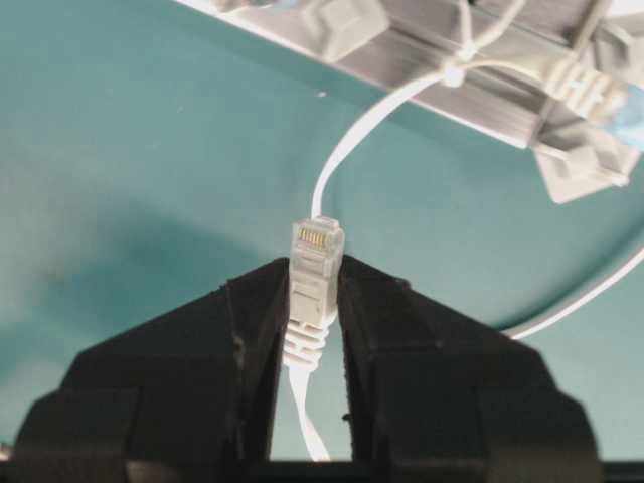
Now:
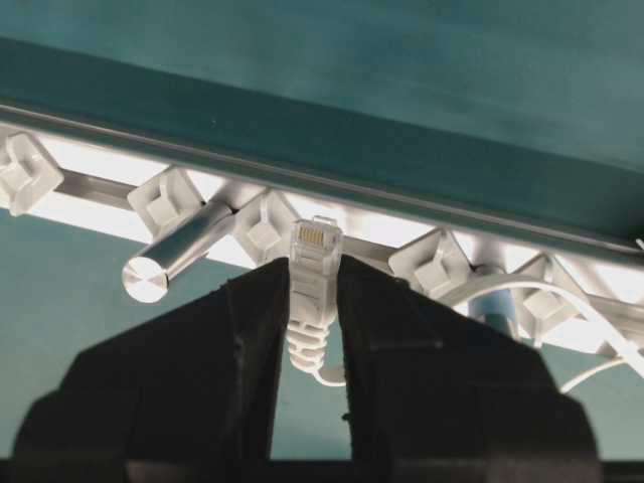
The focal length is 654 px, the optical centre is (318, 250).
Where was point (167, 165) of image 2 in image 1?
out of view
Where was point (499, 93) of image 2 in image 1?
out of view
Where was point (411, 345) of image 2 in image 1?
on the gripper
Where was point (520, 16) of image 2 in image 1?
out of view
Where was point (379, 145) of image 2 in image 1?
out of view
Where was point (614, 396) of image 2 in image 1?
[413, 177]
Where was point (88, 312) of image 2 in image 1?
out of view
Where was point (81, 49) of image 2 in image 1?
out of view
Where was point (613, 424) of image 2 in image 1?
[409, 206]
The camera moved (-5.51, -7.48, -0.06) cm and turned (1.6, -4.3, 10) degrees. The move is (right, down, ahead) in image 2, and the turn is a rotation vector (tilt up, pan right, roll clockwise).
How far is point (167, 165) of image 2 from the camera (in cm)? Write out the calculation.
Match in image 1: out of view, so can't triangulate
Depth by eye ≈ 19.9 cm
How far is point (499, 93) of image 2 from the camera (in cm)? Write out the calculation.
Match in image 1: out of view, so can't triangulate
Depth by eye ≈ 19.8 cm
